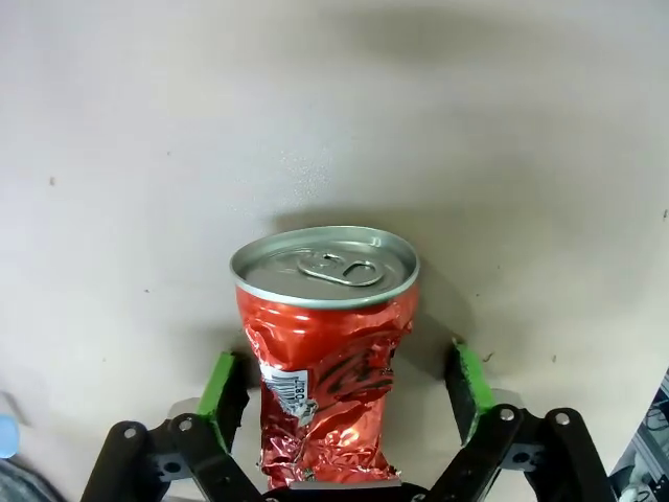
(1) What depth does the camera see the red can @ (x=331, y=356) at, in mm?
Solution: 100 millimetres.
(2) What depth does the camera see the barcode @ (x=287, y=390) at, in mm?
Solution: 104 millimetres.
(3) What depth does the camera see the surface at (x=241, y=86) at, in mm?
Solution: 115 millimetres.
(4) What depth does the camera see the surface at (x=560, y=122) at, in mm?
Solution: 115 millimetres.
(5) What depth does the camera see the surface at (x=171, y=282) at, in mm?
Solution: 142 millimetres.
(6) What depth does the camera see the surface at (x=512, y=40) at, in mm?
Solution: 105 millimetres.
(7) Depth of the surface at (x=54, y=113) from the viewer, in mm?
Solution: 117 millimetres.
